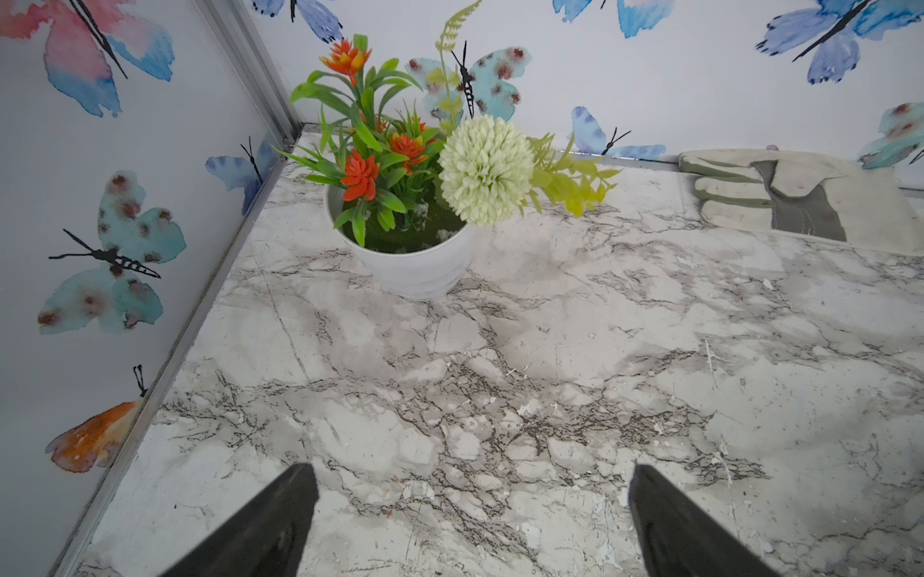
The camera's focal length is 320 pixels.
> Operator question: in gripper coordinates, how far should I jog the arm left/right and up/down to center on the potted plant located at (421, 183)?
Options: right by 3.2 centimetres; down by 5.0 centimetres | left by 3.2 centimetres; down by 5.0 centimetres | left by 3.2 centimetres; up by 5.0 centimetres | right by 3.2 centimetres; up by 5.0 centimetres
left by 3.2 centimetres; up by 5.0 centimetres
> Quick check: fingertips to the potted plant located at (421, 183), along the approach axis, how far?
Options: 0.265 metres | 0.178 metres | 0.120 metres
0.178 metres
